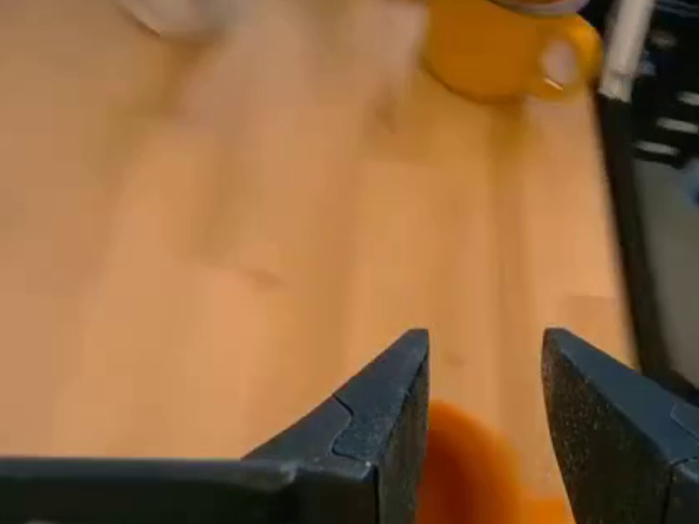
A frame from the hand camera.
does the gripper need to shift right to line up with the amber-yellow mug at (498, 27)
yes
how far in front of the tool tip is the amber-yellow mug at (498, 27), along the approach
about 30.9 centimeters
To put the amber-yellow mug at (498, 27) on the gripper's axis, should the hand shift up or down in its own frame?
up
